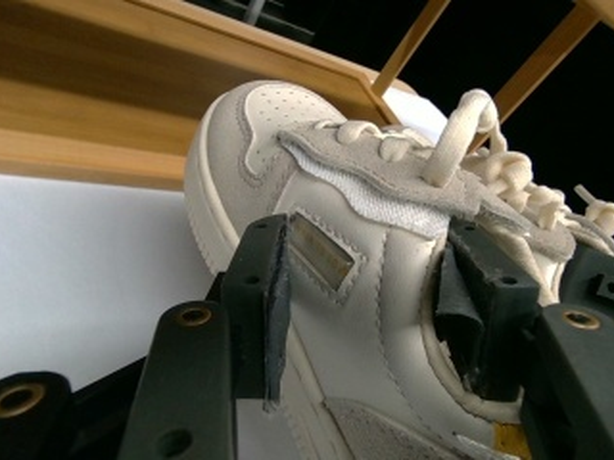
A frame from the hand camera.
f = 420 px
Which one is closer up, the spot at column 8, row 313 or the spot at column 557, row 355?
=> the spot at column 557, row 355
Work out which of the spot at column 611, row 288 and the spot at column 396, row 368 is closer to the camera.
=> the spot at column 396, row 368
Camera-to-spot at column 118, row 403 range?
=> ~6.5 centimetres
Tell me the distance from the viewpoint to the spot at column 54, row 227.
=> ~18.6 centimetres
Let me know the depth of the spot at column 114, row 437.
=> ~6.3 centimetres
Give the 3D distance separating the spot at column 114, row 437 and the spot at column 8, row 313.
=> ~12.1 centimetres
